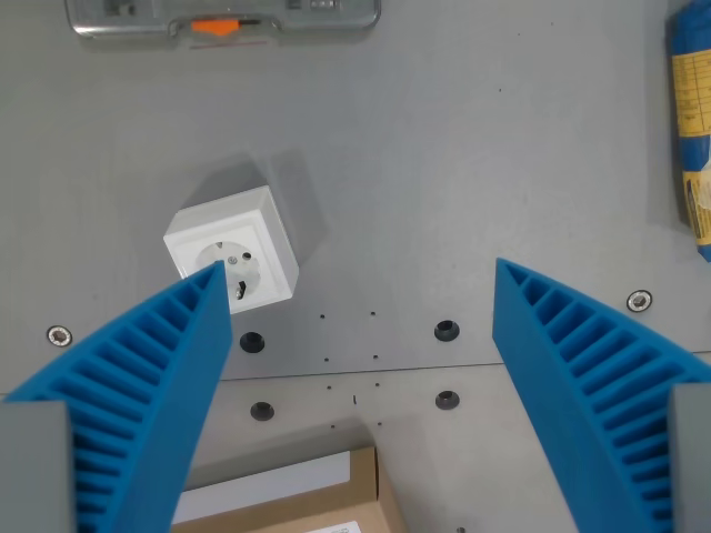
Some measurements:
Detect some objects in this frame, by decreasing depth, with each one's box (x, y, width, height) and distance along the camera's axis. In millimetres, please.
cardboard box: [171, 447, 236, 86]; 480 mm
white power socket: [164, 185, 135, 129]; 395 mm

